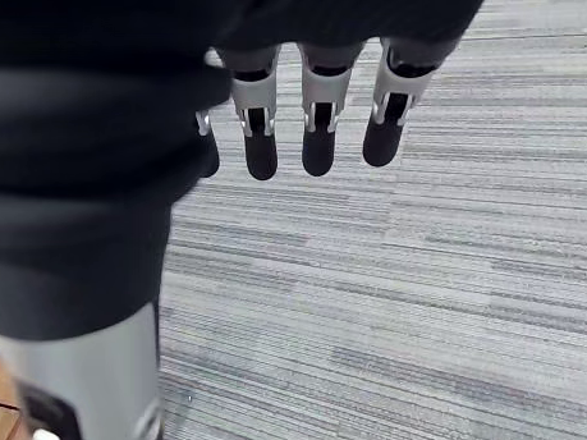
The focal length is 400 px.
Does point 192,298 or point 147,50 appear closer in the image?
point 147,50

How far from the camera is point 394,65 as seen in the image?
5.19 inches

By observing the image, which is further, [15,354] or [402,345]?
[402,345]

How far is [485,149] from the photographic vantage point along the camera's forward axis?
31.30 inches

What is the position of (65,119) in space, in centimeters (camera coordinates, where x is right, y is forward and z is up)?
(-2.6, 4.6, 1.2)

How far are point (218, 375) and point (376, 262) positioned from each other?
343 millimetres

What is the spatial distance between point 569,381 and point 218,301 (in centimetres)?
56.5

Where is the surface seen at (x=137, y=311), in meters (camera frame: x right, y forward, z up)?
(-0.026, 0.065, -0.015)

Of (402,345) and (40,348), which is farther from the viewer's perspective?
(402,345)

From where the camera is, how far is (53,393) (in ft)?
0.205

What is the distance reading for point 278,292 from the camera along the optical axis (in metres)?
0.743

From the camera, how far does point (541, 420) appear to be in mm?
536

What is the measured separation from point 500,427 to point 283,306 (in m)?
0.368

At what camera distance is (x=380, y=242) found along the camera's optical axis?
74.3 cm

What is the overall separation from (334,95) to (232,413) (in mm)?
614

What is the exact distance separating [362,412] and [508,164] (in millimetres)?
506

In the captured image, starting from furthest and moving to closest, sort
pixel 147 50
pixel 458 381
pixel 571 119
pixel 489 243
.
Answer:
pixel 571 119 > pixel 489 243 > pixel 458 381 > pixel 147 50

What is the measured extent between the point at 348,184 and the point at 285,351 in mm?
362

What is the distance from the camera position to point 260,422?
2.027 ft

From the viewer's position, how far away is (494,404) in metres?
0.558

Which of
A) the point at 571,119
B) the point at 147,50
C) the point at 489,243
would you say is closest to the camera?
the point at 147,50

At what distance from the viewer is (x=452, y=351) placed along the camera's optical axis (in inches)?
23.96

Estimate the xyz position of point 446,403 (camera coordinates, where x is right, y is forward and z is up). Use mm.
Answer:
(218, 572, -262)
